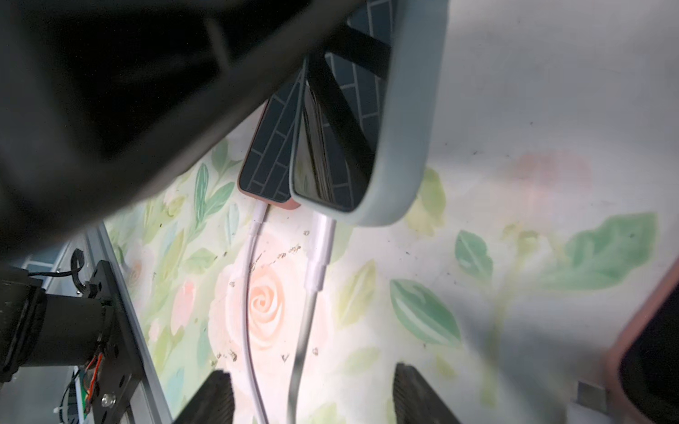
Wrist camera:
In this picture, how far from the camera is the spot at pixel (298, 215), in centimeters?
20.6 centimeters
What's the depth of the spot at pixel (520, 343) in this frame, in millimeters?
123 millimeters
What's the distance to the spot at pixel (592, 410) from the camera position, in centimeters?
10.6 centimeters
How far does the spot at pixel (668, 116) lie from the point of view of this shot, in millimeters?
119 millimeters
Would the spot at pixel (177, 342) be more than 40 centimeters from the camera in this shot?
no
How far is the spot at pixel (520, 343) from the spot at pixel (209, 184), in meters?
0.261 meters
